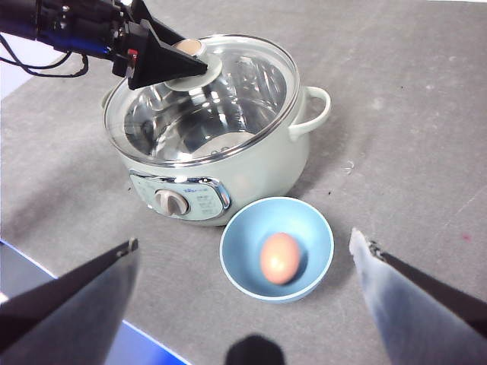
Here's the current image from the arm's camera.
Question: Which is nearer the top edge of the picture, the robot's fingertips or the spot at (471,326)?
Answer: The robot's fingertips.

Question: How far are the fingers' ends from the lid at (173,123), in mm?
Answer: 406mm.

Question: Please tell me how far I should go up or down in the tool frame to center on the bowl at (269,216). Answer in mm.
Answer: Down: 114mm.

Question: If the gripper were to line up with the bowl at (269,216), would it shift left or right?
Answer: Right.

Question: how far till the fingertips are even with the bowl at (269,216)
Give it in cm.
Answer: 25.0cm.

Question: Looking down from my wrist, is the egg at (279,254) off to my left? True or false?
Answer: False.

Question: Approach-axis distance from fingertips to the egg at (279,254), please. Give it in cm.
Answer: 20.0cm.

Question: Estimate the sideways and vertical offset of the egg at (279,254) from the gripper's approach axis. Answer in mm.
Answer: Right: 33mm, down: 134mm.

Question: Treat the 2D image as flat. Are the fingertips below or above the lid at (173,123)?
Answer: Below.

